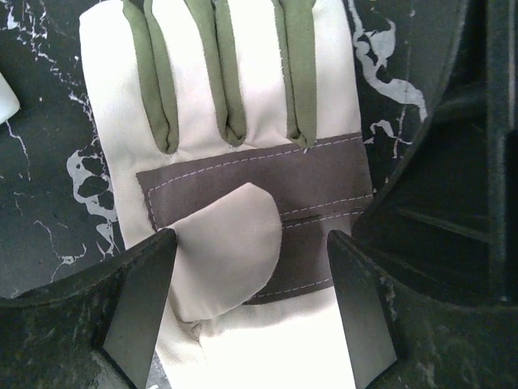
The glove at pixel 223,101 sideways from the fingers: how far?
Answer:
0.6 in left
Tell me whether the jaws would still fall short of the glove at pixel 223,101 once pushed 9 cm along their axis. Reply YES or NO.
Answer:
NO
